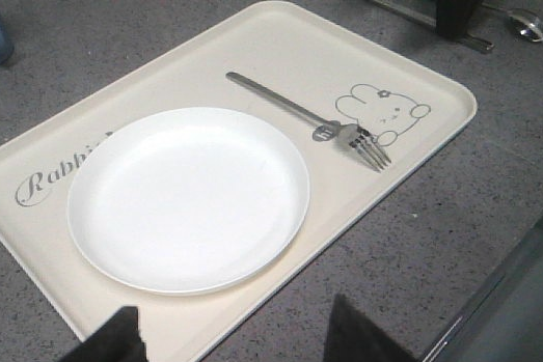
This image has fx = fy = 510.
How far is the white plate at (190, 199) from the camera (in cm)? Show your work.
True span ≈ 18.1 cm
Edges: (69, 201), (307, 201)
Span in the image = 307 − 69 = 238 px
Distance = focal length × true span / span in the image = 510 × 18.1 / 238 = 38.8 cm
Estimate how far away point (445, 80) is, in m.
0.462
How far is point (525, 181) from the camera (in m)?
0.390
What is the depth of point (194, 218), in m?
0.390
